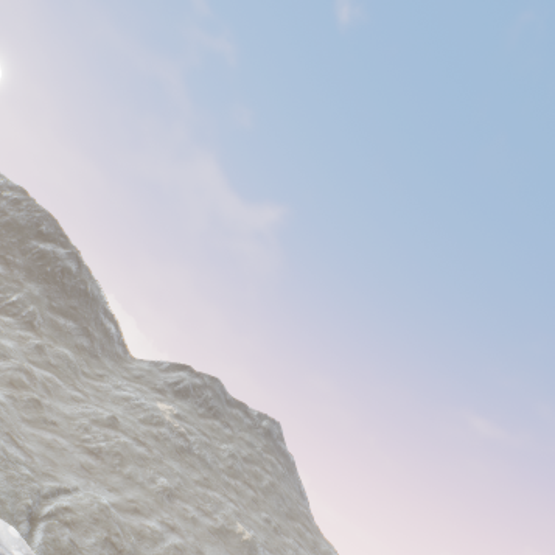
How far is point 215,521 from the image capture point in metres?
60.1

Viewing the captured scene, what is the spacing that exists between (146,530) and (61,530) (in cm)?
1317

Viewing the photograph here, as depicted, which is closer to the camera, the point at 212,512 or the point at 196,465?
the point at 212,512

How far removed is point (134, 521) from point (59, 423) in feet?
54.3

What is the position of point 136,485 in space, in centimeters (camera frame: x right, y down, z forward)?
(-1605, 2376, 5251)

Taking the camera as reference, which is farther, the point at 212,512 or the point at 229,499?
the point at 229,499

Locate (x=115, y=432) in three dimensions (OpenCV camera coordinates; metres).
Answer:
(-21.44, 20.86, 62.36)

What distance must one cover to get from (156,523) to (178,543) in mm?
3058

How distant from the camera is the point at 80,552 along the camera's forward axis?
3164 centimetres

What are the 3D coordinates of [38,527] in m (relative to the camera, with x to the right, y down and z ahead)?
(-16.39, 17.18, 31.01)

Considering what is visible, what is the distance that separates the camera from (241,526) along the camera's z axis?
208ft

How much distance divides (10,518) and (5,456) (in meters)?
8.60

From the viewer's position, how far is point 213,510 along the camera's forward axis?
208ft

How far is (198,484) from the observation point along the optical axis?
68455 mm

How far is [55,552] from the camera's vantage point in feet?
96.5

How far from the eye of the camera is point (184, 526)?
5144cm

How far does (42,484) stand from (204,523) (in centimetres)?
2614

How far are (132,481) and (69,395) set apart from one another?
18.6 meters

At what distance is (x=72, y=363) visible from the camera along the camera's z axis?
76091 mm

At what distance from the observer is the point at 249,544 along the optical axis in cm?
5976
